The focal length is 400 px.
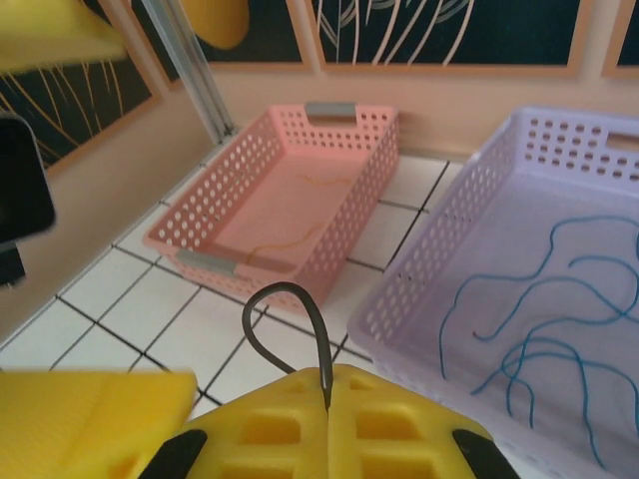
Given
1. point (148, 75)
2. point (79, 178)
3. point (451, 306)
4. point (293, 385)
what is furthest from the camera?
point (148, 75)

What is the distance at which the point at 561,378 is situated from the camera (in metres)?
0.309

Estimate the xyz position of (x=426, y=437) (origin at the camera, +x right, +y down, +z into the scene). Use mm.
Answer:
(17, 31, 62)

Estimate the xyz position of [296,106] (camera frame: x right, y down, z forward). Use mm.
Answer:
(-33, -197, 565)

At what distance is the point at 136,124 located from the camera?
0.663 meters

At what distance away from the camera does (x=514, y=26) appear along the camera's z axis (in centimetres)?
41.1

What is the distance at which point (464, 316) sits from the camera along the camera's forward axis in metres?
0.365

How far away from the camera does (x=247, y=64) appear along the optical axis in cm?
65.5

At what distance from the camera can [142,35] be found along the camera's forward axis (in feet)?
2.080

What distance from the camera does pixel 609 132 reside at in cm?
39.0

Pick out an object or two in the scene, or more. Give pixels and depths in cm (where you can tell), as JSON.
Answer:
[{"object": "purple basket", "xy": [429, 289], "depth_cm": 39.0}, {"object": "black cable", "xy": [319, 344]}, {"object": "pink basket", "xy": [291, 200], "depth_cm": 54.8}]

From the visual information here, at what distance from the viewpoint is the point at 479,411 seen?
0.235 m

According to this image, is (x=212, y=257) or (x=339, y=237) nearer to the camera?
(x=212, y=257)

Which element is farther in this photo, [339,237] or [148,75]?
[148,75]

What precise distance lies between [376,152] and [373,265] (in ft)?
0.437

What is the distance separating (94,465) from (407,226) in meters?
0.430

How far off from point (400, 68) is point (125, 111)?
445mm

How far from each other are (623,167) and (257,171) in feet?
1.465
